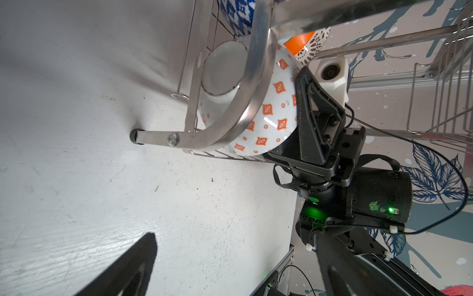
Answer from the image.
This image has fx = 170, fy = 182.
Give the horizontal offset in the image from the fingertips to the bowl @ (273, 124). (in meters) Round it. right by 0.03m
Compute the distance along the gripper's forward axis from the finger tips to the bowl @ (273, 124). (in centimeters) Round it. approx. 6cm
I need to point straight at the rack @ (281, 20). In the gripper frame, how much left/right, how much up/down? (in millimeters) right by 24mm, up by 103mm
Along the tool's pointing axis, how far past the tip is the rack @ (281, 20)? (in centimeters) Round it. approx. 4cm
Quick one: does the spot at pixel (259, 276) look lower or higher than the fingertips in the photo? lower
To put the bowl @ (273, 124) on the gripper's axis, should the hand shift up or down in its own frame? up
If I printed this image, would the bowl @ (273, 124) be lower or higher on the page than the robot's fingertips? higher
